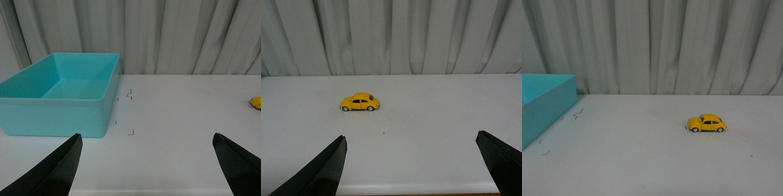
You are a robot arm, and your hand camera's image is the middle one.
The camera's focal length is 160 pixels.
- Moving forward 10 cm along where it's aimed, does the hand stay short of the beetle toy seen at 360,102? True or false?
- True
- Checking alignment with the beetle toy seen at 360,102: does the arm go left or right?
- Left
